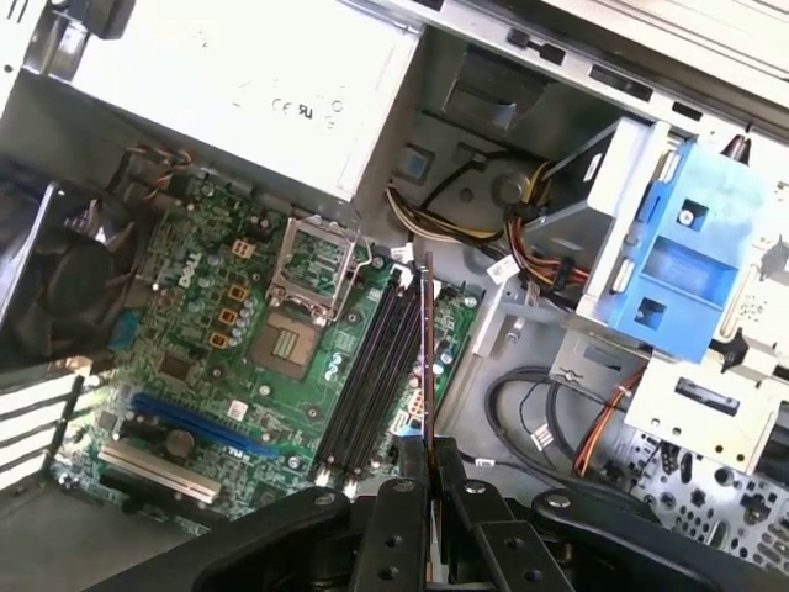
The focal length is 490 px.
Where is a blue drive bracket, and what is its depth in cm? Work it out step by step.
Location: (686, 247)
Opposite edges: (644, 342), (727, 158)
Apparent span = √((727 - 644)² + (342 - 158)²) = 202 px
Real span ≈ 8.1 cm
Depth = focal length · real span / apparent span = 490 · 8.1 / 202 = 19.6 cm
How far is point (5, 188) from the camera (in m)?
0.206
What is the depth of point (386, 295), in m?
0.345
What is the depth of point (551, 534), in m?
0.101
